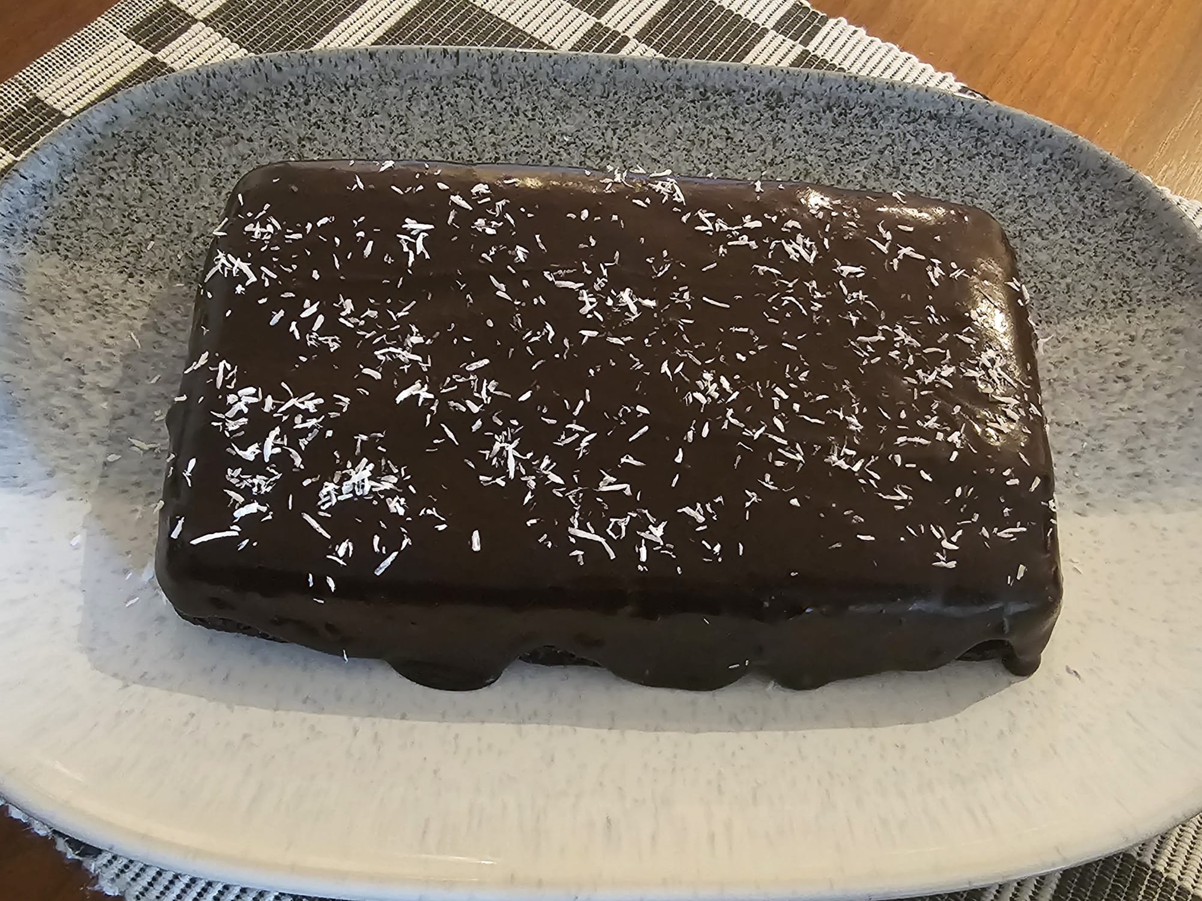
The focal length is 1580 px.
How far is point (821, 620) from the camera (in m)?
0.39
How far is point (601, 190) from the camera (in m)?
0.44
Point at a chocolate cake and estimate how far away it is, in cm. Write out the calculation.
Pixel: (612, 429)
Edges: (179, 400), (1044, 450)
Size in pixels = sqrt((1044 - 179)^2 + (450 - 400)^2) = 866 px
True size ≈ 22.0 cm
Distance = focal length * true size / size in pixels = 1580 * 22.0 / 866 = 40.1 cm
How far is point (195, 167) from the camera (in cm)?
47.0
